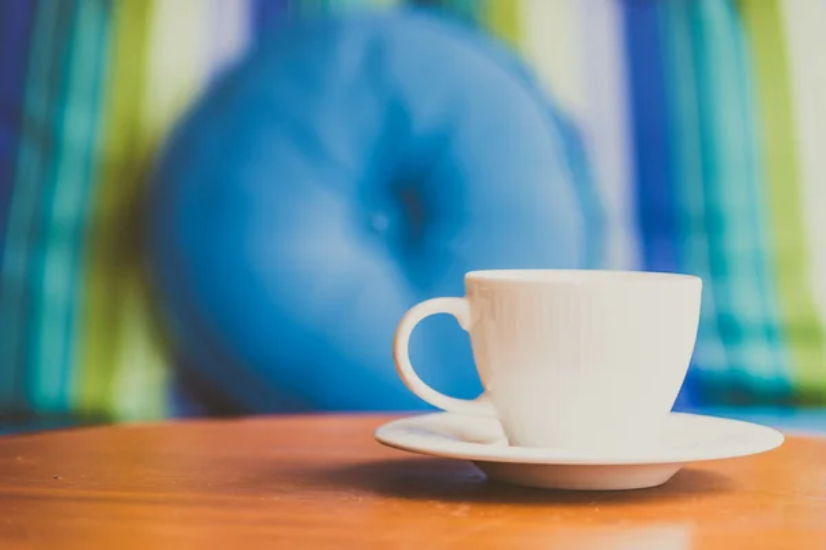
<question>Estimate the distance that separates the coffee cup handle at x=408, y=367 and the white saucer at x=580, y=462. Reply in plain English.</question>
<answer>I'd say 9.4 cm.</answer>
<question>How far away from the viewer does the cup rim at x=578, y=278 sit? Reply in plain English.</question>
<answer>Approximately 73.2 cm.</answer>
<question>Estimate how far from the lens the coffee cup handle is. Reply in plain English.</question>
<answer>Its depth is about 70.2 cm.</answer>
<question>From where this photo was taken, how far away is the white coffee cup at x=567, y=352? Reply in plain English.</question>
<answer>The depth is 67.1 cm.</answer>
